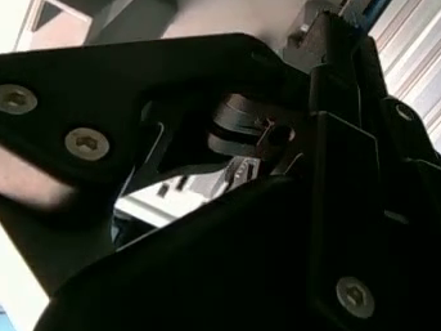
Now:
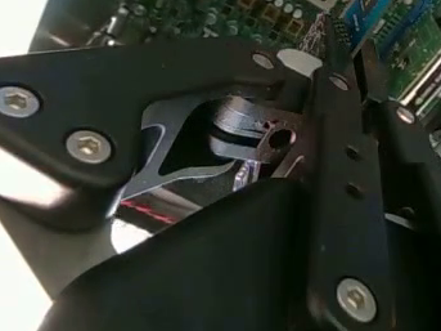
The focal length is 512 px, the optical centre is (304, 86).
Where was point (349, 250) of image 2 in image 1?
on the gripper
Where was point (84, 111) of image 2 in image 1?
on the gripper
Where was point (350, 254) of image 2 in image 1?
on the gripper
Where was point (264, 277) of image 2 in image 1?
on the gripper
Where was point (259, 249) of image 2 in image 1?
on the gripper
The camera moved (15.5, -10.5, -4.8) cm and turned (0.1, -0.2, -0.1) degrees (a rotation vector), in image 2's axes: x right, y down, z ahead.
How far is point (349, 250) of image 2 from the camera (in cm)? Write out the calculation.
Match in image 1: it moves with the camera, so can't triangulate
Depth by eye ~ 7.3 cm
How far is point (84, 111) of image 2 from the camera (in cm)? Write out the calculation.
Match in image 1: it moves with the camera, so can't triangulate
Depth by eye ~ 8.0 cm
